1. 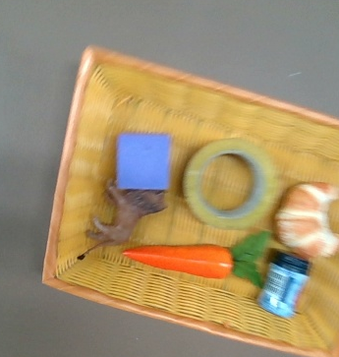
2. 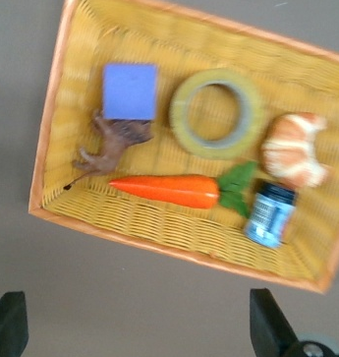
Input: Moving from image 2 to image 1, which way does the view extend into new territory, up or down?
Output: up
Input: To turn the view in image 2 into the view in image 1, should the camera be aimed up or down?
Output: up
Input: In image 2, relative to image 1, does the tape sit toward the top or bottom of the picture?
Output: top
